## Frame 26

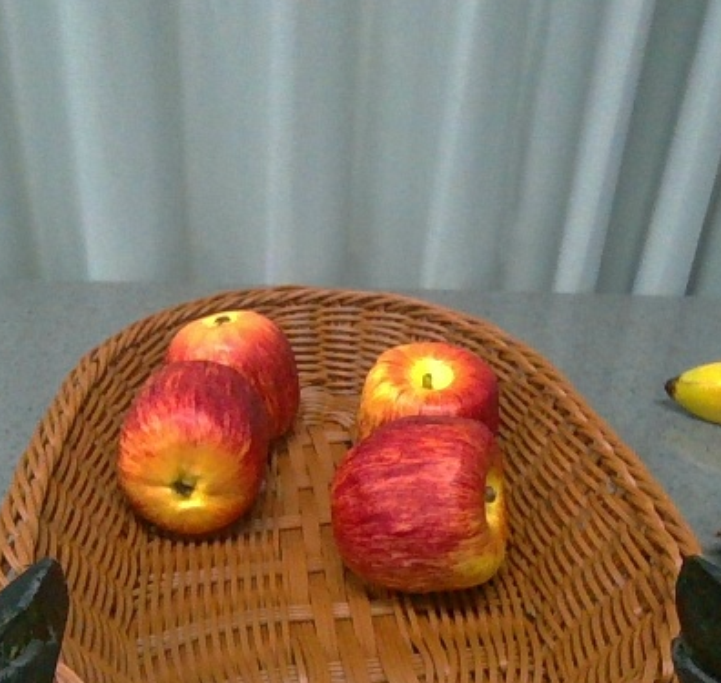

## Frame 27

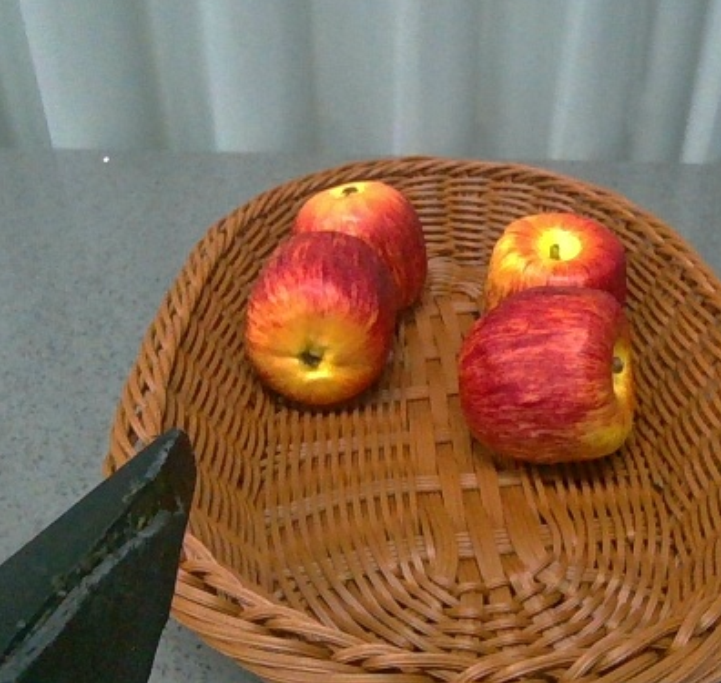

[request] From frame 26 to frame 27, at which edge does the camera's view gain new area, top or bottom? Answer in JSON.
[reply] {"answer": "bottom"}
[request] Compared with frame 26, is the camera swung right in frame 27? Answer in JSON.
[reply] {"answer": "no"}
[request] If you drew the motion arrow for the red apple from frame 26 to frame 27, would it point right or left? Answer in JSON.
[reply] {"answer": "right"}
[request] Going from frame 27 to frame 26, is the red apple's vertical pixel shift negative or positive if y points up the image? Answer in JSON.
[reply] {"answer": "negative"}
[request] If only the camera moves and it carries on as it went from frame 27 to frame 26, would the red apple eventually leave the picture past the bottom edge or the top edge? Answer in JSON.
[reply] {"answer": "the bottom edge"}
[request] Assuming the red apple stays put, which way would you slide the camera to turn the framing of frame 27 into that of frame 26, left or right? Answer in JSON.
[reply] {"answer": "right"}
